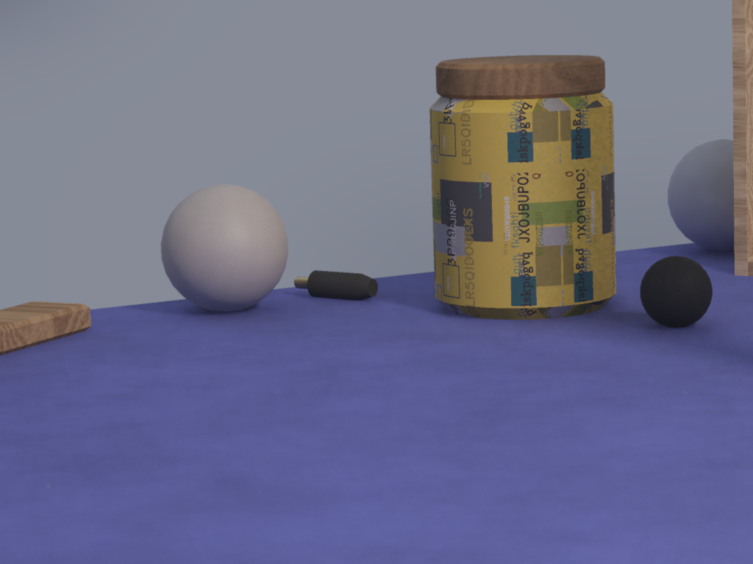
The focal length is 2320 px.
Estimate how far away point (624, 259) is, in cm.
116.3
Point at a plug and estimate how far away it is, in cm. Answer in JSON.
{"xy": [338, 285], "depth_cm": 105.6}
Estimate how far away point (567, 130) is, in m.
0.976
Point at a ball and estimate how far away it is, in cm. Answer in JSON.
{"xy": [705, 195], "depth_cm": 115.3}
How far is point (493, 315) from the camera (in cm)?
99.1
